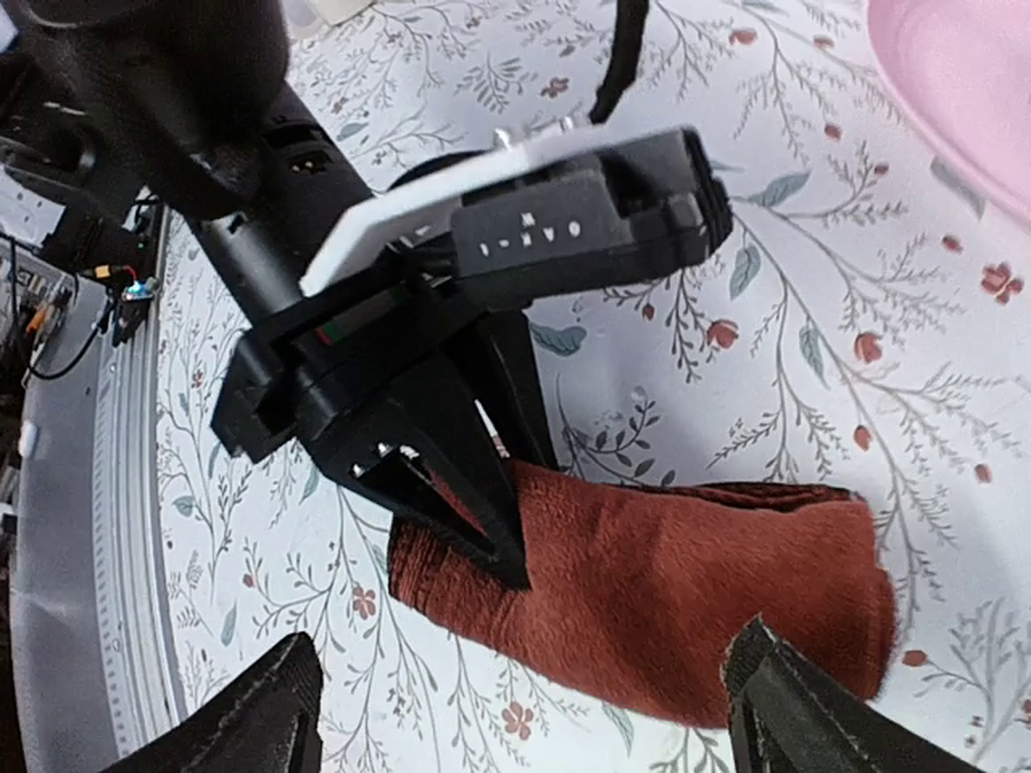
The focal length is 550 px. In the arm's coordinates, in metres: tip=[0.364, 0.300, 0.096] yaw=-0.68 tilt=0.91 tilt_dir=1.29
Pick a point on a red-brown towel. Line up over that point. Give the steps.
Red-brown towel: at (646, 578)
Spot straight below the gripper: (601, 641)
Error right in the image ≈ 0.014 m
Error up in the image ≈ 0.015 m
Image right, in the arm's axes = (cos(yaw), sin(yaw)) = (cos(-0.68), sin(-0.68)) = (0.778, -0.629)
Image up, in the arm's axes = (-sin(yaw), cos(yaw)) = (0.629, 0.778)
Move = error right × image right + error up × image up = 0.014 × (0.778, -0.629) + 0.015 × (0.629, 0.778) = (0.020, 0.003) m
New position = tip + move = (0.364, 0.300) + (0.020, 0.003) = (0.384, 0.303) m
Length of the move = √(0.020² + 0.003²) = 0.02022 m
Lined up before moving (within 0.02 m)? 0.02022 ≥ 0.02, so no
